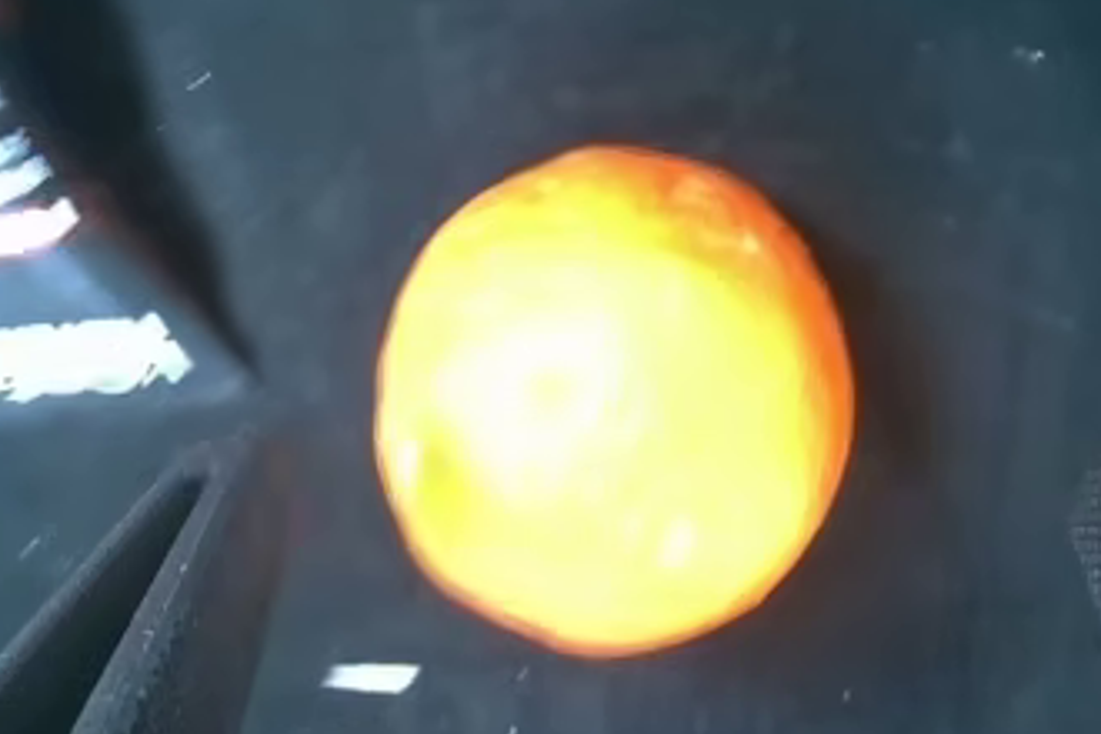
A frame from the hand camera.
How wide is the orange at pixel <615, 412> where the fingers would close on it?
Probably around 6.7 cm.

